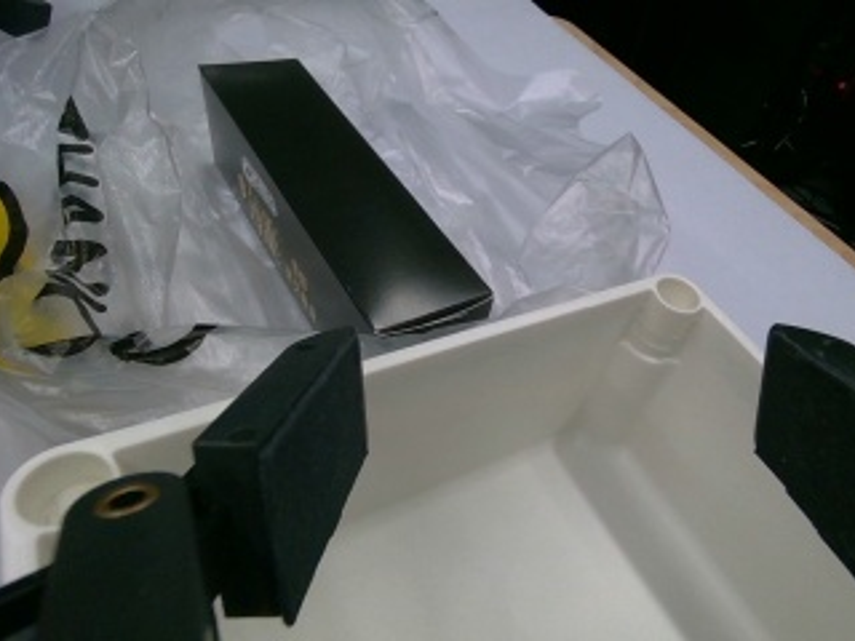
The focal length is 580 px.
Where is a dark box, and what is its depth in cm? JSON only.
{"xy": [380, 279], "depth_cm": 20.6}
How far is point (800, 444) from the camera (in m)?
0.09
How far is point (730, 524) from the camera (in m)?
0.20
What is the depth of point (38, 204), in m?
0.23
